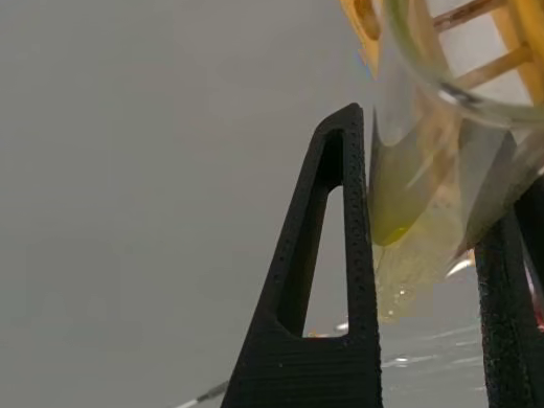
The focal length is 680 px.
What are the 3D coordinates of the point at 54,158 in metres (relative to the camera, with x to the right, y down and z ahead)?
(-0.129, -0.028, 0.427)

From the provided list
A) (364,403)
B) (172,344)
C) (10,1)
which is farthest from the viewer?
(10,1)

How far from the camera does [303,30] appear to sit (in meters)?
0.457

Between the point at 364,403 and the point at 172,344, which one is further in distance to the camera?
the point at 172,344

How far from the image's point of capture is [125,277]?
16.39 inches

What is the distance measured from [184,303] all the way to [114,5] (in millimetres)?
198

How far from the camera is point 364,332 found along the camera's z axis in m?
0.085

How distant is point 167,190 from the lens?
1.404 feet

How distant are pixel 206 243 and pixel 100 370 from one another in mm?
92

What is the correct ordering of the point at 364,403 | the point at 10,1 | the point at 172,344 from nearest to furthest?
the point at 364,403 → the point at 172,344 → the point at 10,1

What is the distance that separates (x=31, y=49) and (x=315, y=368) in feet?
1.334

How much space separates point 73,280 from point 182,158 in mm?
95

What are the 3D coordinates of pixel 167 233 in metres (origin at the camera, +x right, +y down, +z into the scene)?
(-0.061, 0.017, 0.423)

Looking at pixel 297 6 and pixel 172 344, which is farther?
pixel 297 6

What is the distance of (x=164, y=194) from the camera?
1.403 feet

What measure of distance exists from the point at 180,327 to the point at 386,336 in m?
0.124

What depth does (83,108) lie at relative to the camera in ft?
1.425

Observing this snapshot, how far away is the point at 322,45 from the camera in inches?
17.96

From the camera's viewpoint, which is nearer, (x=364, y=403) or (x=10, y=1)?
(x=364, y=403)

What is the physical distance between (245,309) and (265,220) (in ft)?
0.182

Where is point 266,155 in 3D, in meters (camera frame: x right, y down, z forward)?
(-0.002, -0.032, 0.437)

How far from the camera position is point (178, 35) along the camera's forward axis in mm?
449

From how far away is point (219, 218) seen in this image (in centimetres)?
42.7
